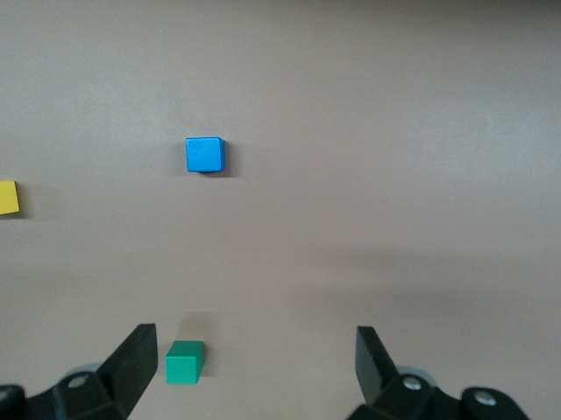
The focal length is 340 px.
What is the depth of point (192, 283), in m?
0.566
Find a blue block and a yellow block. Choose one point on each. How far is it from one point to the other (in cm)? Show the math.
Blue block: at (206, 154), depth ~ 49.0 cm
Yellow block: at (8, 197), depth ~ 52.0 cm
Offset across the image ~ 32.0 cm
Depth offset = 52.0 - 49.0 = 3.0 cm
Straight-line distance = sqrt(offset across the image**2 + depth offset**2) = sqrt(32.0**2 + 3.0**2) = 32.1 cm
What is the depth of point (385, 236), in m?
0.565
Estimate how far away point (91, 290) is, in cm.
56.3
